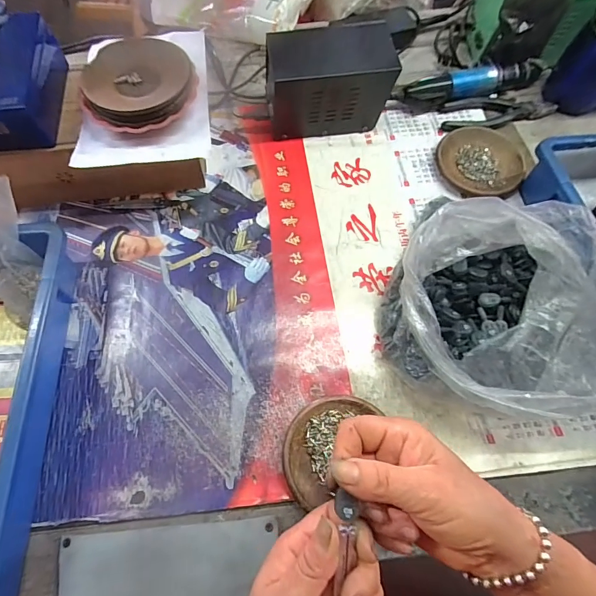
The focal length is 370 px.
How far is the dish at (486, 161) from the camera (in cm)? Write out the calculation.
Edges: (435, 161), (525, 161)
True size parallel to the image plane ≈ 12.6 cm
Size in the image = 525 - 435 = 90 px
Distance from the camera = focal length · true size / size in the image = 370 · 12.6 / 90 = 51.8 cm
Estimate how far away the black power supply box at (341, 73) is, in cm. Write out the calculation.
Edges: (266, 73), (400, 73)
True size parallel to the image plane ≈ 18.7 cm
Size in the image = 400 - 266 = 134 px
Distance from the camera = focal length · true size / size in the image = 370 · 18.7 / 134 = 51.6 cm
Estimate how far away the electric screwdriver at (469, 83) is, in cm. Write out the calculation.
Edges: (401, 99), (544, 67)
True size parallel to the image plane ≈ 22.1 cm
Size in the image = √((544 - 401)² + (99 - 67)²) = 147 px
Distance from the camera = focal length · true size / size in the image = 370 · 22.1 / 147 = 55.6 cm
